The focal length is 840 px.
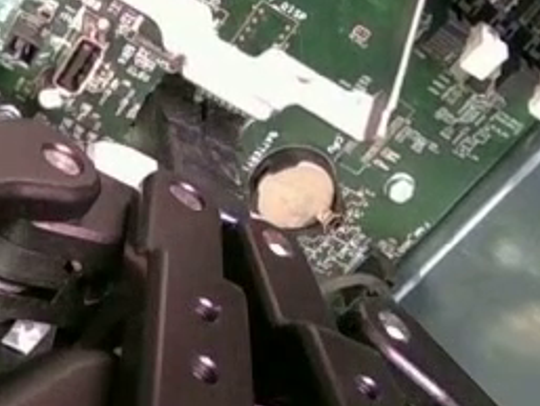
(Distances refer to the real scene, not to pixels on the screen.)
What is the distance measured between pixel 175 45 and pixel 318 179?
5.2cm

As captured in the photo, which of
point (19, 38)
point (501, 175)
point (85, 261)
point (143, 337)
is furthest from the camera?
point (501, 175)

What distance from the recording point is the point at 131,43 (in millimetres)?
191

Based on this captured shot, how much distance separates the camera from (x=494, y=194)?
22.1 cm

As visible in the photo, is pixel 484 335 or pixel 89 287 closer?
pixel 89 287

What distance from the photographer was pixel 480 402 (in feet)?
0.39

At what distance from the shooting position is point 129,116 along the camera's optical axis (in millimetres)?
202

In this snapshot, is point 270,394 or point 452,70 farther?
point 452,70

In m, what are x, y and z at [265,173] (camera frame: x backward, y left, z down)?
(-0.210, 0.002, -0.007)

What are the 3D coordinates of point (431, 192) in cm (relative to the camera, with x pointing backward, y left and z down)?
(-22.6, -4.0, -0.3)

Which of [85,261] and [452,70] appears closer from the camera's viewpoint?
[85,261]

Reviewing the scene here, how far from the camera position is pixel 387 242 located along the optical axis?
233 mm

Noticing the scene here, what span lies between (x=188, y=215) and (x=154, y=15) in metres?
0.08

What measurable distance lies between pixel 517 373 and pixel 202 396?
0.18 meters

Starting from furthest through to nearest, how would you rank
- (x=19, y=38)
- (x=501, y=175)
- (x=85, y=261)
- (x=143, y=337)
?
(x=501, y=175) → (x=19, y=38) → (x=85, y=261) → (x=143, y=337)

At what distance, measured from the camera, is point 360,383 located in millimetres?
99

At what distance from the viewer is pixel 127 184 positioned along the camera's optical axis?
128 millimetres

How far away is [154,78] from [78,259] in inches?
3.78

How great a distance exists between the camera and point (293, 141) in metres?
0.21

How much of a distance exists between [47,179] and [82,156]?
1.2cm

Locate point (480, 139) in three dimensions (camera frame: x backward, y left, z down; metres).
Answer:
(-0.219, -0.051, -0.016)

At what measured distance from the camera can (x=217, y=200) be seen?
0.13m
